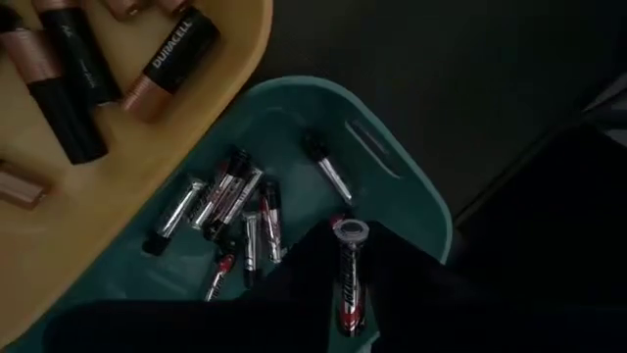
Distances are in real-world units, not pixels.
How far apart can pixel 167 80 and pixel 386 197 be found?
0.371ft

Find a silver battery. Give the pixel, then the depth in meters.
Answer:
[349, 277], 0.093 meters

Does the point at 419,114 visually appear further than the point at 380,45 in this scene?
Yes

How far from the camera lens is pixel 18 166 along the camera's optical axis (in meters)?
0.136

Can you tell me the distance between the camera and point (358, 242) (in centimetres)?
9.1

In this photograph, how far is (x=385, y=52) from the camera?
6.81 inches

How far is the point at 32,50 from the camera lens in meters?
0.118

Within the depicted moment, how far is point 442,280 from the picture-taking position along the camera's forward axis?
0.211 ft

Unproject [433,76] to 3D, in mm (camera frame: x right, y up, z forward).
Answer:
(70, 60, 187)

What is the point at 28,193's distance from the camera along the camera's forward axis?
0.446 ft

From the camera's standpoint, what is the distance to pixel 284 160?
6.91 inches

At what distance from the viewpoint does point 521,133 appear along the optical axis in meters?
0.224

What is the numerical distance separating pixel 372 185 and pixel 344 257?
0.079 metres

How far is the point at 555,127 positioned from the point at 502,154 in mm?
48

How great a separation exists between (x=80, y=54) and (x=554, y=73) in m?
0.275

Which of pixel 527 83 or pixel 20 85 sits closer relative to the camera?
pixel 20 85

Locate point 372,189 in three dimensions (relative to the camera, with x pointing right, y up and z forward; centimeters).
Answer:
(3.0, -0.5, 16.7)

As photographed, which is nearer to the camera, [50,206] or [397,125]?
[50,206]
